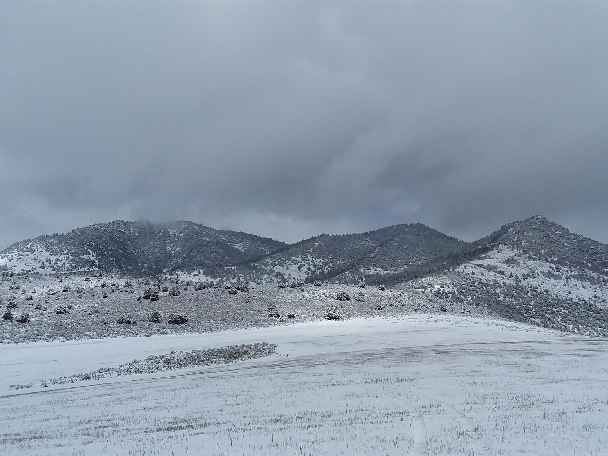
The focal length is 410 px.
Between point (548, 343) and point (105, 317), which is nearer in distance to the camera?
point (548, 343)

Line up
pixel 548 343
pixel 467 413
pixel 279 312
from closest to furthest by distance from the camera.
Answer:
pixel 467 413 → pixel 548 343 → pixel 279 312

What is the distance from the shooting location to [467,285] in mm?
68060

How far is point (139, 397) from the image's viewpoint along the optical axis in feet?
62.2

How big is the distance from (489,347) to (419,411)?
73.0ft

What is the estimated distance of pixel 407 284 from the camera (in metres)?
71.2

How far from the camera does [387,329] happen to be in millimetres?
44964

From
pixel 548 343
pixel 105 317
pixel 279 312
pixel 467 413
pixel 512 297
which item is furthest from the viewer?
pixel 512 297

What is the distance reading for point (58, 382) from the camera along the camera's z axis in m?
23.9

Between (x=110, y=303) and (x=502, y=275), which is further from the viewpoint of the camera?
(x=502, y=275)

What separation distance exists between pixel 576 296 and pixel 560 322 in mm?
16573

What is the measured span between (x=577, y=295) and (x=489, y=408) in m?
70.4

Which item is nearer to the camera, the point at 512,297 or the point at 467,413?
the point at 467,413

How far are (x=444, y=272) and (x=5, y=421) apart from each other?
72.1m

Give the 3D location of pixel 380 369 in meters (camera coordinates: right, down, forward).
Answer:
(4.43, 8.16, 23.58)

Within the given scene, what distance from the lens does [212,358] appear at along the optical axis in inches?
1193

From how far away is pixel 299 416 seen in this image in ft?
46.4

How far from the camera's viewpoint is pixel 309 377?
21.9 meters

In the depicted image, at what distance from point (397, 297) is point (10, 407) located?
49459 millimetres

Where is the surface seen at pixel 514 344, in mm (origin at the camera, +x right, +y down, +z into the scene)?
(18291, 10158, 35062)

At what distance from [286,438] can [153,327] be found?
35.1 m

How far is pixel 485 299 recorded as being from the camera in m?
63.4

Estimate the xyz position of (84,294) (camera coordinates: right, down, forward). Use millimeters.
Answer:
(-26155, 7977, 50274)
